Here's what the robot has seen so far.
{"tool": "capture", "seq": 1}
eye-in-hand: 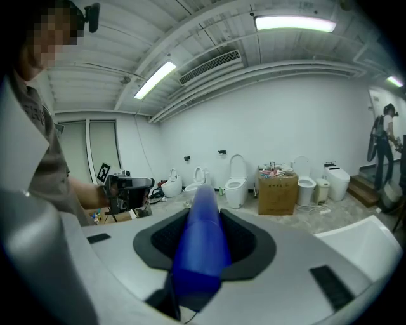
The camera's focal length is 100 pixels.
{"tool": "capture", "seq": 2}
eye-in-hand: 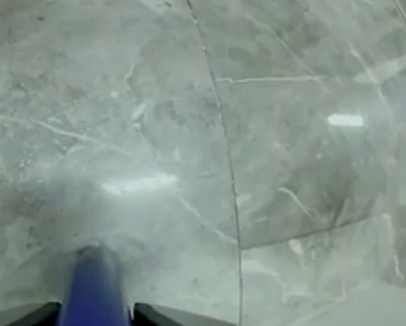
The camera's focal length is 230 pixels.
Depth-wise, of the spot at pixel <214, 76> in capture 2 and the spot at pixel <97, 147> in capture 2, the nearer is the spot at pixel <97, 147> in capture 2.
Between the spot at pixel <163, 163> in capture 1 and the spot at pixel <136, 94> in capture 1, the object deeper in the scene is the spot at pixel <163, 163> in capture 1.
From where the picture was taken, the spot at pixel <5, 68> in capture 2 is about 0.5 feet away.
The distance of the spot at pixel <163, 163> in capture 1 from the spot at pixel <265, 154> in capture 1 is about 10.1 feet.
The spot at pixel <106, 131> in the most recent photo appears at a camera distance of 0.6 feet.
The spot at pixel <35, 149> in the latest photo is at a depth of 0.5 feet.
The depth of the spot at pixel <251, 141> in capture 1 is 6.3 feet.
